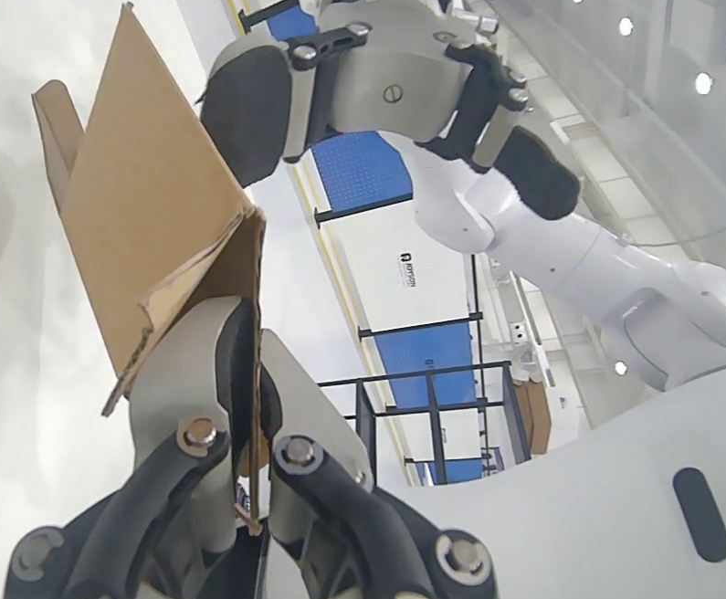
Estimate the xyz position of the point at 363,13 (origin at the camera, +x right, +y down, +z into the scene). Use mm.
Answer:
(0, -130, 210)

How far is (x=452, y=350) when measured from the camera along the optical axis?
4218 mm

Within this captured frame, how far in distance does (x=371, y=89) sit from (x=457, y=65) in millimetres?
36

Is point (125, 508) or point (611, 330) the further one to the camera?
point (611, 330)

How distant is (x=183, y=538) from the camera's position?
73 millimetres

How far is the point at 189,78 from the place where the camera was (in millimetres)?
505

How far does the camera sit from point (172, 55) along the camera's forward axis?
0.47 meters

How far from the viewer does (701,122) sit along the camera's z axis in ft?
15.48

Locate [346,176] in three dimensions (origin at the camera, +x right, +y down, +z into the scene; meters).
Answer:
(-0.127, -0.911, 3.393)

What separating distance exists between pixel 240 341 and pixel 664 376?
1.824ft

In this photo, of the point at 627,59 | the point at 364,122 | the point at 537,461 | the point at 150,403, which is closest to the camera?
the point at 150,403

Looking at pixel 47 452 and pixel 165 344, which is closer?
pixel 165 344

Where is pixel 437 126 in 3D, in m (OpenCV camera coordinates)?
(0.033, -0.078, 0.216)

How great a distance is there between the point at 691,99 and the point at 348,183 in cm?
354.4

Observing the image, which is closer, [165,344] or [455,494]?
[165,344]

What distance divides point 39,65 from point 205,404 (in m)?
0.32

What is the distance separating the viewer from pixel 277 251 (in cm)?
268.9

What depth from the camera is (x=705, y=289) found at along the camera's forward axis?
20.11 inches

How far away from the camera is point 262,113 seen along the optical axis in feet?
0.58

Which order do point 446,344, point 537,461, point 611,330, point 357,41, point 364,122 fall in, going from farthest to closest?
1. point 446,344
2. point 611,330
3. point 537,461
4. point 364,122
5. point 357,41

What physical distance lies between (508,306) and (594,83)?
9.395 feet

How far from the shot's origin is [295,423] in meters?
0.09

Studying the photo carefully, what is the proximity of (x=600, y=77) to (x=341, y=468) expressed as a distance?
22.374 feet
